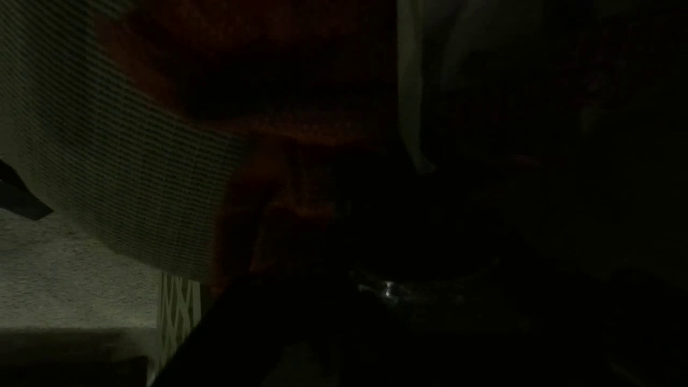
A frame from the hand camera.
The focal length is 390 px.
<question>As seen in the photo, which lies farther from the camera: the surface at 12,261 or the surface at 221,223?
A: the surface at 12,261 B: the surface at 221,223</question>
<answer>A</answer>
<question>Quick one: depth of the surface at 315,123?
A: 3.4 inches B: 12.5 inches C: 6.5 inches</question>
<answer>C</answer>
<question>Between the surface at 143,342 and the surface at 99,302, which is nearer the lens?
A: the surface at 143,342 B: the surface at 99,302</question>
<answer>B</answer>
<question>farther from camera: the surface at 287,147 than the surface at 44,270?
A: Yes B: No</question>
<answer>B</answer>
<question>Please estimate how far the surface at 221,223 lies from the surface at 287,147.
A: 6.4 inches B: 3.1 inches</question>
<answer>B</answer>
